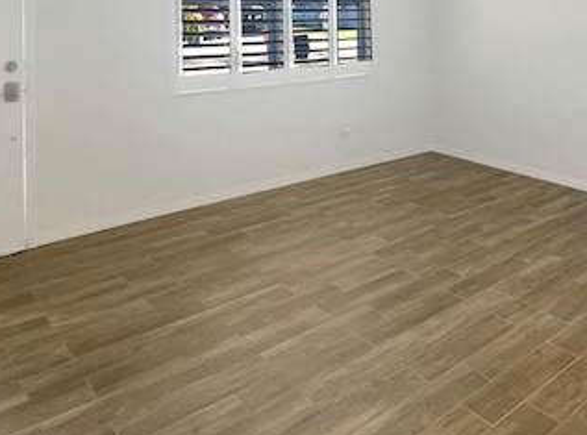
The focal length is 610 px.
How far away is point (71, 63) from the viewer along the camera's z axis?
4135 millimetres

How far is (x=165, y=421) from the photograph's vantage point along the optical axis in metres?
2.47

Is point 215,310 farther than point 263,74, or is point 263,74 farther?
point 263,74

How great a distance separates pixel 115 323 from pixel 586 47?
4.02 m

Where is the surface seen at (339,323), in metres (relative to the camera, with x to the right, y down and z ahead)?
(0.24, 0.51, 3.08)

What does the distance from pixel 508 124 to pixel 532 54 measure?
2.32ft

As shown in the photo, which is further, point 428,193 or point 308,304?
point 428,193

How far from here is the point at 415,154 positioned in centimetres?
625

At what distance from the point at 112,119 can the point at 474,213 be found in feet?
8.91

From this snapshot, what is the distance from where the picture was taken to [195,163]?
4.85 m

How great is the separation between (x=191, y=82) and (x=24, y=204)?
1.43 m

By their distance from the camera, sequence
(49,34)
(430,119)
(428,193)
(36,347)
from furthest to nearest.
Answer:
(430,119)
(428,193)
(49,34)
(36,347)

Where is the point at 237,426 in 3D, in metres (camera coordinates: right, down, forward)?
(-0.19, 0.76, 2.40)

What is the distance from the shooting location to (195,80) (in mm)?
4698

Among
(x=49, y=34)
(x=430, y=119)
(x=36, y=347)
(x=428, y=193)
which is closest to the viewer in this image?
(x=36, y=347)

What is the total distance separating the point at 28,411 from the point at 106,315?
0.75 meters

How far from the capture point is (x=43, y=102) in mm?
4083

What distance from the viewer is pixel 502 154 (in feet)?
18.4

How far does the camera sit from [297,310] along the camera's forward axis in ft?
10.6

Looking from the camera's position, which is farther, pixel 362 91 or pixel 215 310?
pixel 362 91

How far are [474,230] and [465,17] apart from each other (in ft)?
8.42

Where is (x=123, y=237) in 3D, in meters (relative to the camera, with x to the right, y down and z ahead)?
(-1.13, 0.11, 4.35)

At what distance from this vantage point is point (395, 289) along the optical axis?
3.39m
